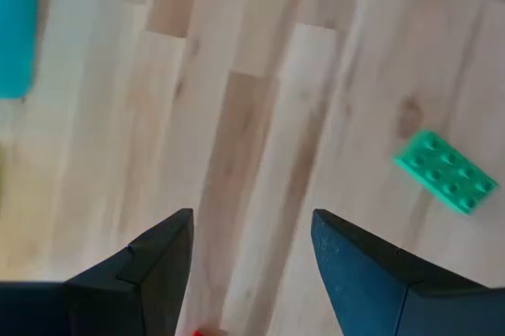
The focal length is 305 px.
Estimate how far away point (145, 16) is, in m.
0.265
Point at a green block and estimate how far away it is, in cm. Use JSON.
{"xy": [446, 171], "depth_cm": 22.4}
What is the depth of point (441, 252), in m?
0.247
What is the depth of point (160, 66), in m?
0.266
